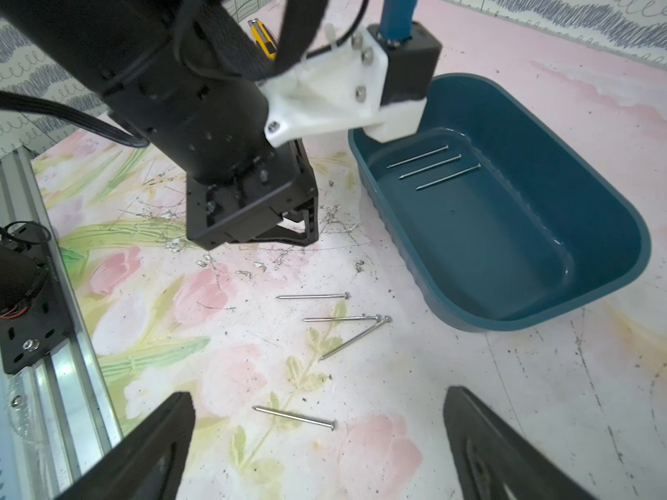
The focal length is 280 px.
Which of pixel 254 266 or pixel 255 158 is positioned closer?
pixel 255 158

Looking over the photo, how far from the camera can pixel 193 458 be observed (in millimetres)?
238

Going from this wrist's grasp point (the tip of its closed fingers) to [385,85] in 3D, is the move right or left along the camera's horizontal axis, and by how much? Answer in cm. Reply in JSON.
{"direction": "right", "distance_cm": 3.1}

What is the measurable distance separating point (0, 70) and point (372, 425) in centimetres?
70.3

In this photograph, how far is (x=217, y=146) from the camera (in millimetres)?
124

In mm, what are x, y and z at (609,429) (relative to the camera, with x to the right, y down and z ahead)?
(203, 124, 224)

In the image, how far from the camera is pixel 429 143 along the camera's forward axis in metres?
0.360

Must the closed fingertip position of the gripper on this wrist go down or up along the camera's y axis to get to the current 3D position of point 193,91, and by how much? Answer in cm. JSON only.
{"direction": "up", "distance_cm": 10.6}

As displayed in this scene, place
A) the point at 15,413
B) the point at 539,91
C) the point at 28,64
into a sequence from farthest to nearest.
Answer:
1. the point at 28,64
2. the point at 539,91
3. the point at 15,413

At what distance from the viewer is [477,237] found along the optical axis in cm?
30.1

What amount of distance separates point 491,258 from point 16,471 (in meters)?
0.487

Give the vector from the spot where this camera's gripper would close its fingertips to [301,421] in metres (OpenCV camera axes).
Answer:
(-0.023, 0.089, 0.148)

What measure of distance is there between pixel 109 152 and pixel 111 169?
1.59 inches

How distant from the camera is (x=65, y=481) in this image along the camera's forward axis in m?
0.238

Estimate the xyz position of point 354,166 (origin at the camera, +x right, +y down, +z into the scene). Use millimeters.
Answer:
(26, -101, 362)

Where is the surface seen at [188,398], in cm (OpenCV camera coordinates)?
(-5.0, 4.7, 9.3)

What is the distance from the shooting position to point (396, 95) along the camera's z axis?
14.7 cm

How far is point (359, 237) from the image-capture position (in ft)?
1.039

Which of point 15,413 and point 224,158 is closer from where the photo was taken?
point 224,158

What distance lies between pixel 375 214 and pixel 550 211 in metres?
0.167

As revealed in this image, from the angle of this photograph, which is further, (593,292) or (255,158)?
(593,292)

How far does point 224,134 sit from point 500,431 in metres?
0.137

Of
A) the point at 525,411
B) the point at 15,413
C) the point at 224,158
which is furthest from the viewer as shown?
the point at 15,413

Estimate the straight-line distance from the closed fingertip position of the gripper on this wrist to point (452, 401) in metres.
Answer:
0.044

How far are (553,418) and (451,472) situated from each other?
8.8 cm

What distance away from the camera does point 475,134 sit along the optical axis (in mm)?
341

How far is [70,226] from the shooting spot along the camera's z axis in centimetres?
37.3
